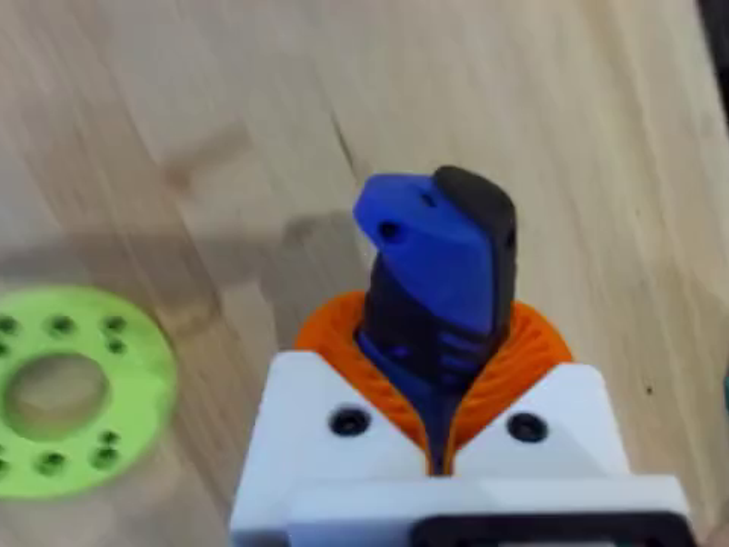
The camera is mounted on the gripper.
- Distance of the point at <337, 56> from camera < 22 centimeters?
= no
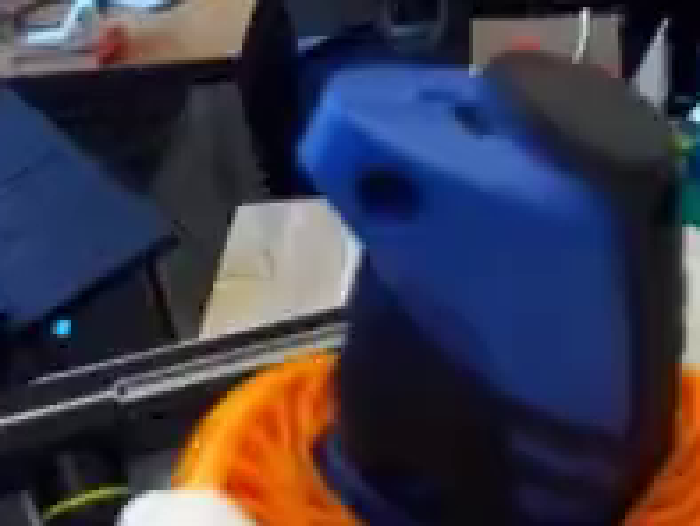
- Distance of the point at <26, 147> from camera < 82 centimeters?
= no
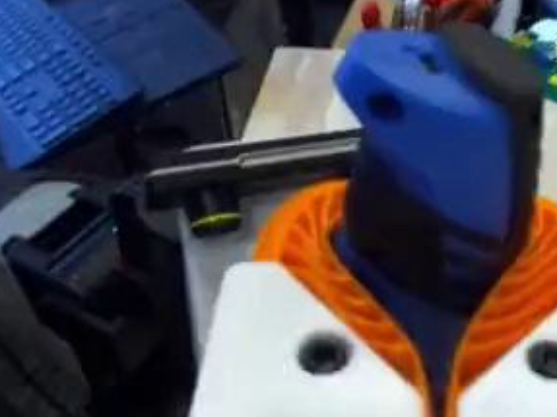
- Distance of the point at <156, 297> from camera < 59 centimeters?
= yes
